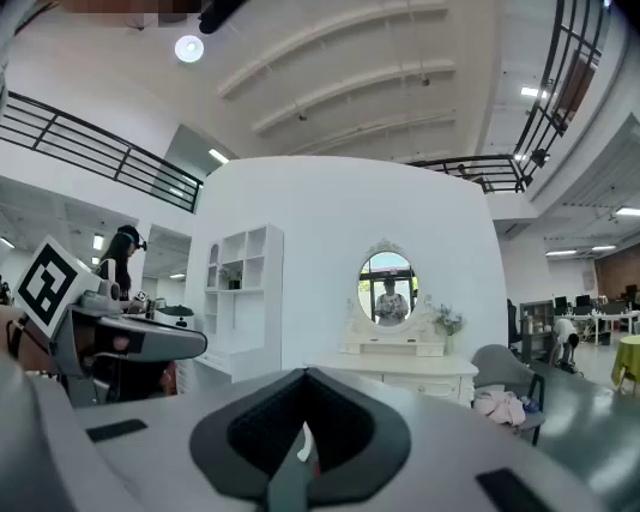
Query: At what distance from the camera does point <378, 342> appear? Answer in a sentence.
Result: Judging by eye, point <378, 342> is 1.19 m from the camera.
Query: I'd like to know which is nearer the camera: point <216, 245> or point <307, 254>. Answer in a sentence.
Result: Of point <307, 254> and point <216, 245>, the one nearer the lens is point <307, 254>.
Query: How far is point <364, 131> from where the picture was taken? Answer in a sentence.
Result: The range from the camera to point <364, 131> is 4.20 m.
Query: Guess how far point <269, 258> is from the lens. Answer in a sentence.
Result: In this image, the depth of point <269, 258> is roughly 1.68 m.
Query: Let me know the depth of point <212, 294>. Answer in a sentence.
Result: From where the picture was taken, point <212, 294> is about 1.90 m away.
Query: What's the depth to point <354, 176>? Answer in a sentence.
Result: The distance from the camera to point <354, 176> is 1.77 m.
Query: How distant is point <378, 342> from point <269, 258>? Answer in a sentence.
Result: Measured in 3D, the distance from point <269, 258> to point <378, 342> is 1.19 m.
